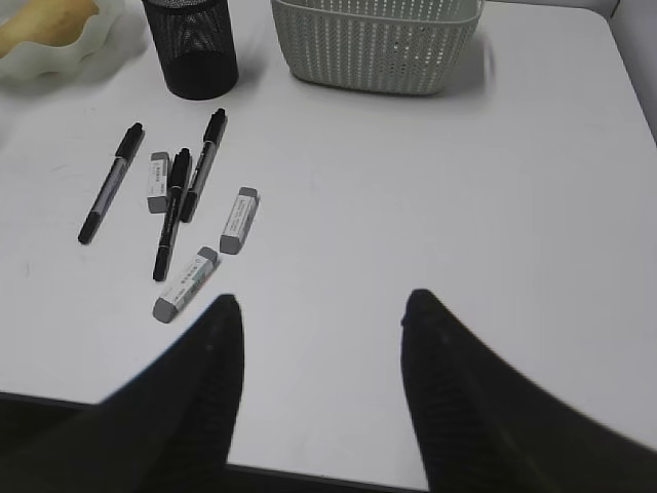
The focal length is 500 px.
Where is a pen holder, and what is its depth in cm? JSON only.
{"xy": [190, 46], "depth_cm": 45.6}
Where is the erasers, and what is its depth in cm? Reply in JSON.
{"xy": [237, 220], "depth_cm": 39.8}
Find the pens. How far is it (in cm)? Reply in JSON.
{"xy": [108, 185], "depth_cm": 42.4}
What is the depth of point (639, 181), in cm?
44.0
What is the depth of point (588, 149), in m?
0.463
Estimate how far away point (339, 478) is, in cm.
29.6
